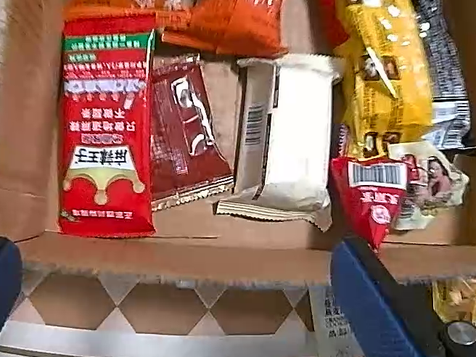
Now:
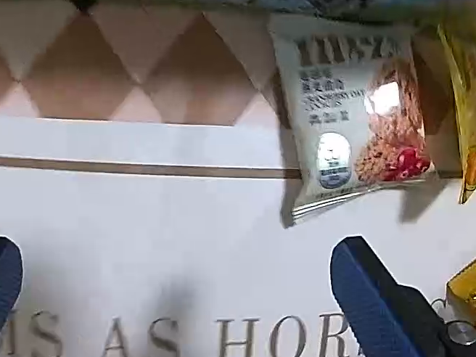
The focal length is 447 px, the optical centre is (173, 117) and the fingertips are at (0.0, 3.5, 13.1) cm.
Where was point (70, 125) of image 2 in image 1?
[159, 337]
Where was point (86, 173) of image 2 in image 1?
out of view
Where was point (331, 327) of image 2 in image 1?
out of view
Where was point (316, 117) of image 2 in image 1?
[333, 332]
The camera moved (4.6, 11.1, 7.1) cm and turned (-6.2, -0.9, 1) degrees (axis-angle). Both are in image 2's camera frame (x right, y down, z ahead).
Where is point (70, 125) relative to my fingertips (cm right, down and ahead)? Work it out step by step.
In image 1: (159, 337)
Lens distortion: too large to triangulate
Estimated depth ≈ 20.9 cm
Right of the camera = (x − centre x) × depth ÷ focal length = (70 − 173) × 20.9 ÷ 447 = -4.8 cm
Down from the camera = (y − centre y) × depth ÷ focal length = (125 − 117) × 20.9 ÷ 447 = 0.4 cm
From the fingertips = (right, down, depth) − fingertips = (-4.8, 0.4, 20.9) − (0.0, 3.5, 13.1) = (-4.8, -3.1, 7.8) cm
Between the fingers? no
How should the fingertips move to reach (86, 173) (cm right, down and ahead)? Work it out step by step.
In image 1: out of view, so can't triangulate
Estimated depth ≈ 20.7 cm
Right of the camera = (x − centre x) × depth ÷ focal length = (86 − 173) × 20.7 ÷ 447 = -4.0 cm
Down from the camera = (y − centre y) × depth ÷ focal length = (173 − 117) × 20.7 ÷ 447 = 2.6 cm
From the fingertips = (right, down, depth) − fingertips = (-4.0, 2.6, 20.7) − (0.0, 3.5, 13.1) = (-4.0, -0.9, 7.6) cm
Between the fingers? no
